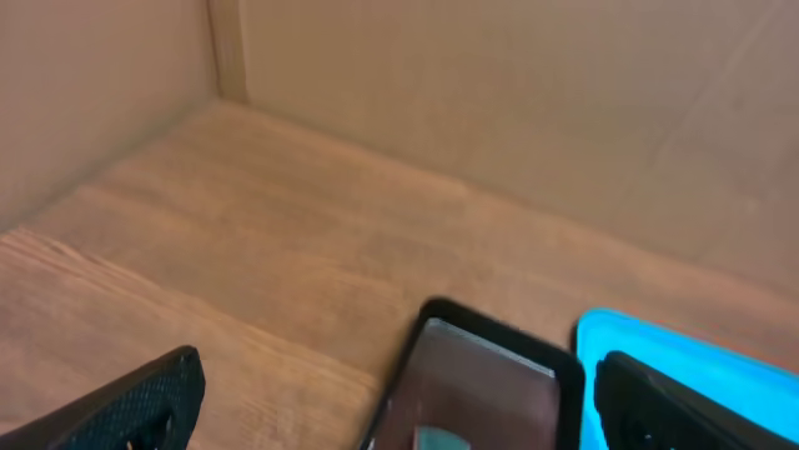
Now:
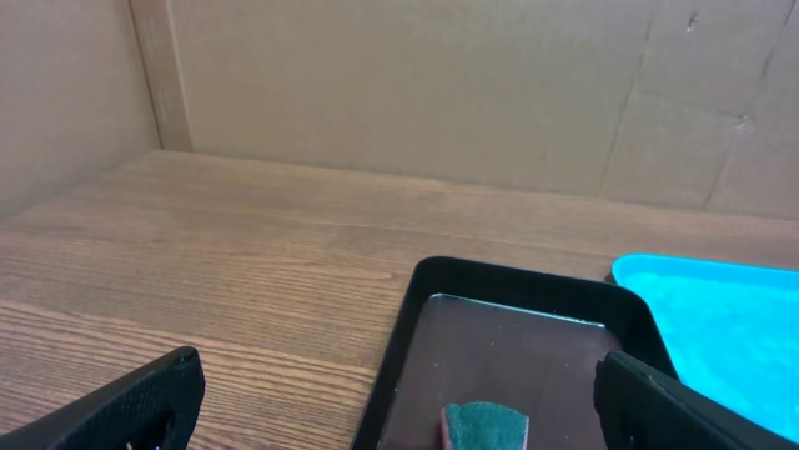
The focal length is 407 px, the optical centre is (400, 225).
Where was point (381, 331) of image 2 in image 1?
[388, 347]
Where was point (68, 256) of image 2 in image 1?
[154, 226]
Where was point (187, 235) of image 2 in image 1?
[246, 217]
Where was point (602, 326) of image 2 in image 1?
[552, 374]
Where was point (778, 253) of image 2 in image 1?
[731, 324]
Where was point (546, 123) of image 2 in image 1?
[573, 160]
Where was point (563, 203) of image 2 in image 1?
[568, 232]
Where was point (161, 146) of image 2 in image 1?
[220, 93]
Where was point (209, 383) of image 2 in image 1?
[260, 369]
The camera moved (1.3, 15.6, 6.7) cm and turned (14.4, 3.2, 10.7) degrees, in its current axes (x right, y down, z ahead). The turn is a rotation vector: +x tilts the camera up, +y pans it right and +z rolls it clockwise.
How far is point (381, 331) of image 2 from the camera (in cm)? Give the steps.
Same point in image 1: (388, 347)
Lens distortion: small
Corrected for the turn = (388, 347) rotated by (-14.4, -3.2, -10.7) degrees = (398, 473)
Shift in y = 473 - 331 = 142 px
Pixels from centre = 473 - 225 = 248 px
Depth = (focal length * move down - pixels from centre * move ahead) / shift = (407 * 15.6 - 248 * 6.7) / 142 = (6349.2 - 1661.6) / 142 = 4687.6 / 142 = 33.0 cm
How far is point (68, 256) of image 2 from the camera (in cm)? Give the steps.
Same point in image 1: (154, 226)
Lens distortion: small
Corrected for the turn = (154, 226) rotated by (-14.4, -3.2, -10.7) degrees = (124, 385)
Shift in y = 385 - 256 = 129 px
Pixels from centre = 385 - 225 = 160 px
Depth = (focal length * move down - pixels from centre * move ahead) / shift = (407 * 15.6 - 160 * 6.7) / 129 = (6349.2 - 1072) / 129 = 5277.2 / 129 = 40.9 cm
